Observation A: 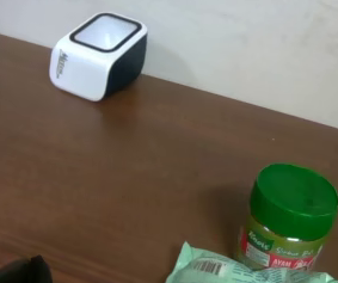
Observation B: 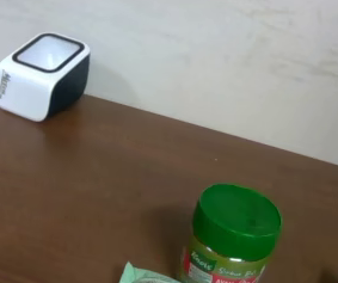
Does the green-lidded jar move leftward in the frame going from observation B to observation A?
No.

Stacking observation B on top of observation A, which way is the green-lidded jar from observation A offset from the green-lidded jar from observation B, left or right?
Right.

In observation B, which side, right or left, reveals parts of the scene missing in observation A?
Right.

